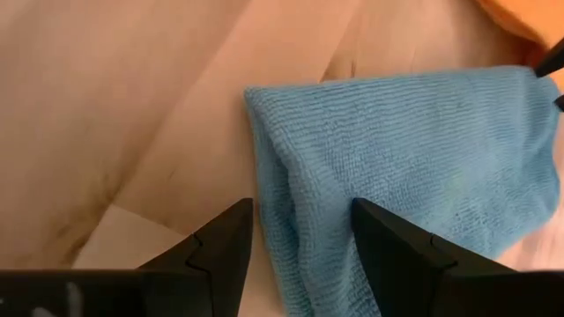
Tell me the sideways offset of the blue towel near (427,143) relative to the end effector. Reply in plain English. In the left-right direction, the blue towel near (427,143) is displaced from the claw by 58mm to the right.
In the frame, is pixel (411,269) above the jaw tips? No.
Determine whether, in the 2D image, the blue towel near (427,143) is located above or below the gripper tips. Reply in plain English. In the 2D image, the blue towel near (427,143) is above the gripper tips.
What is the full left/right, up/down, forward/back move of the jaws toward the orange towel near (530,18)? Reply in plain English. The displacement from the fingertips to the orange towel near (530,18) in the end-effector frame is 146mm to the right, 77mm up and 103mm forward.
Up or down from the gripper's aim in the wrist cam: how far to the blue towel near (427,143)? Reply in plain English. The gripper's vertical error to the blue towel near (427,143), expressed in its own frame, is 16mm up.
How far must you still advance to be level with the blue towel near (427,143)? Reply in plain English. Looking down the gripper's axis, the fingertips are behind the blue towel near (427,143) by 31mm.
